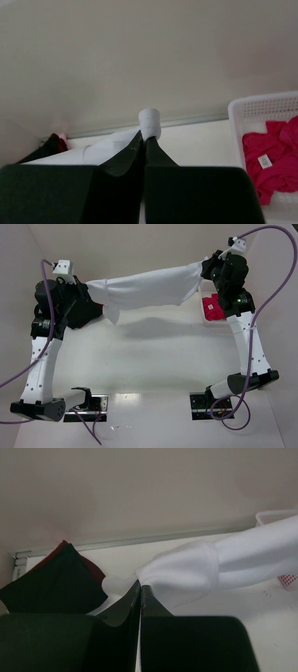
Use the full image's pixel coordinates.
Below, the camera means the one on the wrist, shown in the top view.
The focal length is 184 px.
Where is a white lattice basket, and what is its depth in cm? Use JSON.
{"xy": [260, 105], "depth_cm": 57.7}
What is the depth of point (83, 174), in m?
0.033
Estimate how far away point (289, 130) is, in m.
0.532
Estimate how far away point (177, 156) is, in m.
0.642
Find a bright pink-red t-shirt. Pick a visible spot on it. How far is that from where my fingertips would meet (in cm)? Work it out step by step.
Where the fingertips would meet: pixel (146, 134), depth ≈ 14.9 cm
Bright pink-red t-shirt: pixel (272, 159), depth ≈ 49.4 cm
Ahead = object depth − fingertip depth = 49.4 − 14.9 = 34.5 cm
Right of the fingertips ≈ 33.2 cm
Down from the fingertips ≈ 11.2 cm
Total distance = √(ahead² + right² + down²) = √(34.5² + 33.2² + 11.2²) = 49.2 cm
